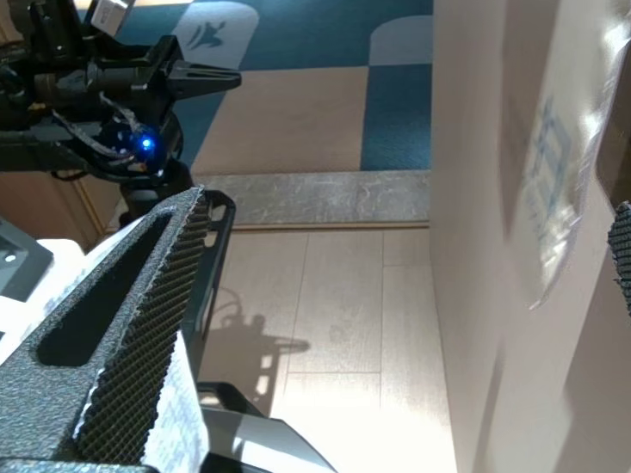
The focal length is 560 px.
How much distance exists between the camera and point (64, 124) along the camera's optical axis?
618 millimetres

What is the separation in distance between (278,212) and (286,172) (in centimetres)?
20.6

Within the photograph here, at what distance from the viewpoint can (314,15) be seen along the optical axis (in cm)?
262.2

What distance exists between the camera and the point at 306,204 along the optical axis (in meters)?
1.567

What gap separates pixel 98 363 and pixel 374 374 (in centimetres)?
110.2

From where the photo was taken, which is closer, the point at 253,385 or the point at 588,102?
the point at 588,102

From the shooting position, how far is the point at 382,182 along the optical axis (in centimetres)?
158.3

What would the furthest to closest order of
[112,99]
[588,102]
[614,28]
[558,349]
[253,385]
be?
[253,385]
[112,99]
[558,349]
[588,102]
[614,28]

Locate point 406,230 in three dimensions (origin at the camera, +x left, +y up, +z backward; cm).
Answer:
(-23.7, 1.2, -142.8)

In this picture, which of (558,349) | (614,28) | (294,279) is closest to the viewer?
(614,28)

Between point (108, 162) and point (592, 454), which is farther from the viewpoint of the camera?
point (108, 162)

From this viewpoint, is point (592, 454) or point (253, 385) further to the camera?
point (253, 385)

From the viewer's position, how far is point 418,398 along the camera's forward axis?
1.080m

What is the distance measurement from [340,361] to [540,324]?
33.43 inches

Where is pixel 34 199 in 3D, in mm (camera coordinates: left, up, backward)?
(691, 91, -1420)

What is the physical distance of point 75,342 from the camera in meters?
0.089

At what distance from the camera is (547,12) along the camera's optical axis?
309 mm

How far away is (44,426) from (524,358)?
15.85 inches

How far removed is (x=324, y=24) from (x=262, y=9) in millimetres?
417

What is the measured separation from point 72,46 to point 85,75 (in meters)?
0.029

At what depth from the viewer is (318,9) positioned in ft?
8.696

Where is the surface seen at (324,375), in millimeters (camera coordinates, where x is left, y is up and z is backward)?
(-19, -294, -1164)

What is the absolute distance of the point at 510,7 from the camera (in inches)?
15.85
